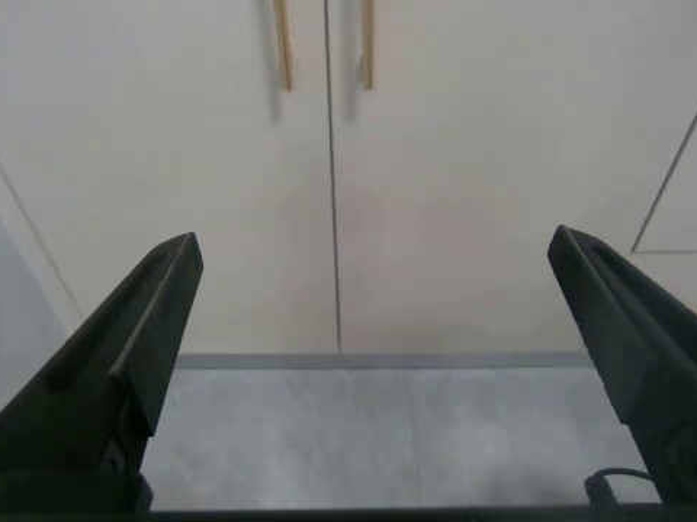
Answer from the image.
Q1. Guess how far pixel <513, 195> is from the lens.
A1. Approximately 57.9 cm.

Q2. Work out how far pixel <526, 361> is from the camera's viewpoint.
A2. About 84.1 cm.

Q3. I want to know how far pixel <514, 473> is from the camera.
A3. Around 70.6 cm.

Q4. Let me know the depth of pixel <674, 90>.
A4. Around 50.4 cm.

